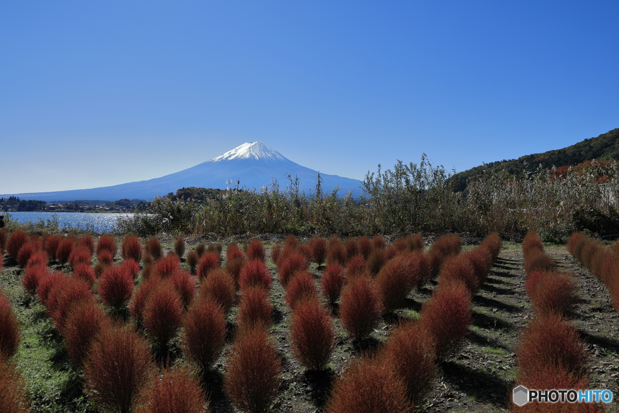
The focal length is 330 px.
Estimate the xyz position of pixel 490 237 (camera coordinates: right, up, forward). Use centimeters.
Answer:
(396, -67, 726)

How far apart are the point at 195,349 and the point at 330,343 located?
117 cm

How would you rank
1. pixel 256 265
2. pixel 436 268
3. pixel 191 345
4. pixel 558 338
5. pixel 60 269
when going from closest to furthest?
pixel 558 338 < pixel 191 345 < pixel 256 265 < pixel 436 268 < pixel 60 269

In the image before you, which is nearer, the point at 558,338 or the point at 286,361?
the point at 558,338

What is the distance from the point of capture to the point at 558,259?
7.00 m

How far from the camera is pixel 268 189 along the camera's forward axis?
1311 cm

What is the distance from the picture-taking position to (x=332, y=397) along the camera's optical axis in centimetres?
236

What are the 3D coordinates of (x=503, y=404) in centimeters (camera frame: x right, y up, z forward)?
(140, -143, 241)

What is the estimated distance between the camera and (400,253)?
5797 millimetres

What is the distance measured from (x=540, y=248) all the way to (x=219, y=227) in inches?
393

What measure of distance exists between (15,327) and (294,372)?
2.58 m

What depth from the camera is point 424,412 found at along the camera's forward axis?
2.37 m

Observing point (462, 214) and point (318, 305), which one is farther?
point (462, 214)

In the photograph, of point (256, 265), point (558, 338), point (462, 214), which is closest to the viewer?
point (558, 338)

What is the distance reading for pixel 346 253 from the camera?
695 cm

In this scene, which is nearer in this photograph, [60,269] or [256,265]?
[256,265]

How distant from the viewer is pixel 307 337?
2.80 m

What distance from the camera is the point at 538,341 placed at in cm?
240

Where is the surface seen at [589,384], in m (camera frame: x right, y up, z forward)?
(2.12, -1.35, 2.52)

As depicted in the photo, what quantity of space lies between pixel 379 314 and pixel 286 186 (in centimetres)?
1004

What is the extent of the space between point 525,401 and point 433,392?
0.81 m

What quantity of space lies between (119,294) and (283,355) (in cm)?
258

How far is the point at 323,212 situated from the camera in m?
12.1
